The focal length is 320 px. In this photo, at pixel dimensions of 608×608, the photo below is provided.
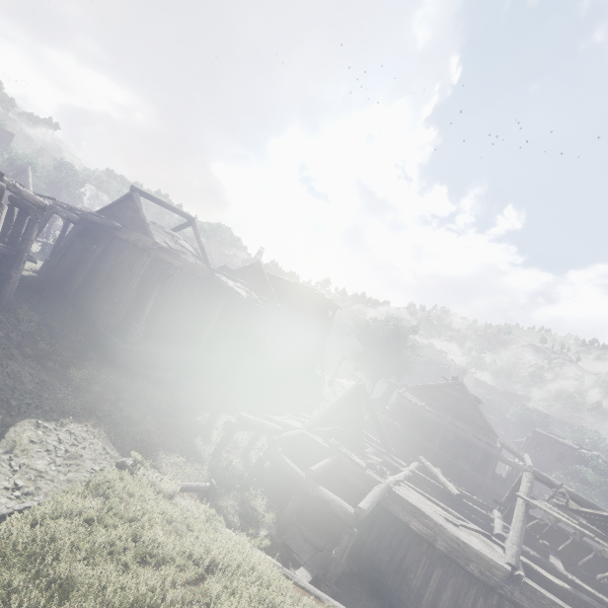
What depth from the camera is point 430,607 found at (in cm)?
1092

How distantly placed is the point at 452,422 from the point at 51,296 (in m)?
33.1

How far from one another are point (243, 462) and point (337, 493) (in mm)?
4929

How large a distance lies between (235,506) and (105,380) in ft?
29.2

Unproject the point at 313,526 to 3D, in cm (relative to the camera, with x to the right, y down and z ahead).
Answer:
(40, 934, 1315)

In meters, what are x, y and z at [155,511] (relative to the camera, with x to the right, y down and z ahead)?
(-2.72, 3.82, 5.77)

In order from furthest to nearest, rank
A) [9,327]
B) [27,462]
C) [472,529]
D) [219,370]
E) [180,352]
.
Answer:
[219,370] > [180,352] > [9,327] > [472,529] > [27,462]

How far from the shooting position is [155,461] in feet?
40.8

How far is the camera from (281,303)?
120 ft

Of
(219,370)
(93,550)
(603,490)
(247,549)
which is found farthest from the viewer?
(603,490)

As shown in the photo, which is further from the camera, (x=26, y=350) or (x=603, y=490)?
(x=603, y=490)

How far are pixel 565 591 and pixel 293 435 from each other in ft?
36.7

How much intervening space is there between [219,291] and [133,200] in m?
8.48

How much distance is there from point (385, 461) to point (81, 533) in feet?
52.3

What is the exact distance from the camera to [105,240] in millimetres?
21376

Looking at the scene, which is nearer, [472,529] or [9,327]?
[472,529]

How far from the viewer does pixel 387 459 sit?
692 inches

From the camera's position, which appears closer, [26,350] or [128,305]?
[26,350]

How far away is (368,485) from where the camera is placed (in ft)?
43.2

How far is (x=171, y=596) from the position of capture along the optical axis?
172 inches

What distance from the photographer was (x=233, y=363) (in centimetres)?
2590

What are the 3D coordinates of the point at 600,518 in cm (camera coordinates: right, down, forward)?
(1140, 827, 1203)

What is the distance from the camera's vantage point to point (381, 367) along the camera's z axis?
42367 millimetres
